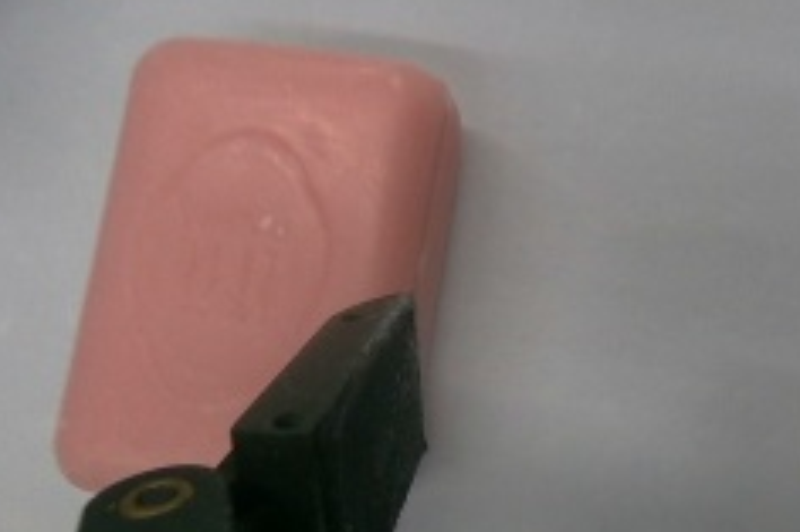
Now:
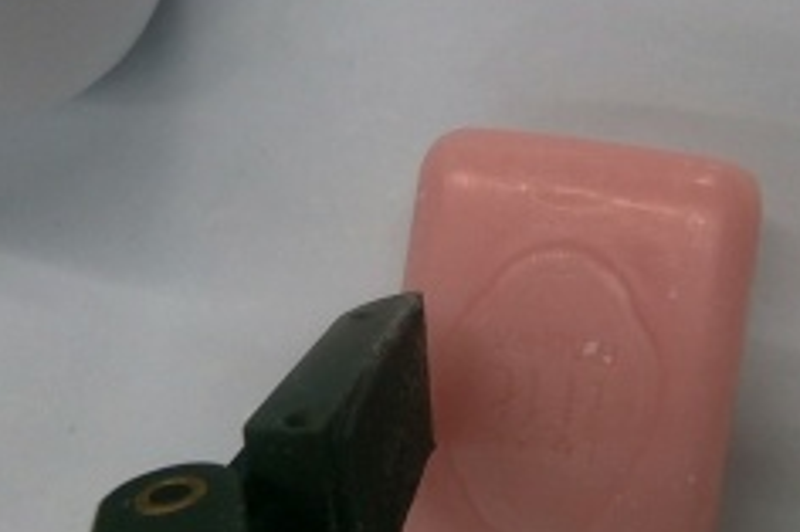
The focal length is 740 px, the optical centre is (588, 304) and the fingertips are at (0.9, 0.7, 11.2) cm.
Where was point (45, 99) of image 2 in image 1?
out of view
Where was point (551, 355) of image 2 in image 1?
[232, 230]
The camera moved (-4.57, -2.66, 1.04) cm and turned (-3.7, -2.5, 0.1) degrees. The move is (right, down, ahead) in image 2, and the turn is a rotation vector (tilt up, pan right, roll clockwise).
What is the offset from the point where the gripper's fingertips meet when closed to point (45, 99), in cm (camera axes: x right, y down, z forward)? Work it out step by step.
In image 1: out of view, so can't triangulate
Depth by eye: about 12.6 cm
Right of the camera: about -9.4 cm
Down from the camera: about -3.5 cm
Offset = (right, down, depth) - fingertips = (-9.4, -3.5, 12.6) - (0.9, 0.7, 11.2) = (-10.3, -4.2, 1.4) cm
Between the fingers? no
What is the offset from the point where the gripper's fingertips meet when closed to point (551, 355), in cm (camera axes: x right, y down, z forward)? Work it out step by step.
In image 1: (232, 230)
Lens distortion: small
Corrected for the turn = (232, 230) rotated by (3.7, 2.5, -0.1) degrees = (268, 184)
Disparity in x = 268 - 551 = -283 px
Pixels from centre = 268 - 588 = -320 px
Depth = (focal length * move right - pixels from centre * move ahead) / disparity = (740 * (-4.57) - (-320) * 1.04) / (-283) = (-3381.8 - (-332.8)) / (-283) = -3049 / (-283) = 10.8 cm
Right of the camera = (x - centre x) * depth / focal length = (551 - 588) * 10.8 / 740 = -0.5 cm
Down from the camera = (y - centre y) * depth / focal length = (355 - 304) * 10.8 / 740 = 0.7 cm
Offset = (right, down, depth) - fingertips = (-0.5, 0.7, 10.8) - (0.9, 0.7, 11.2) = (-1.4, 0.0, -0.4) cm
Between the fingers? yes
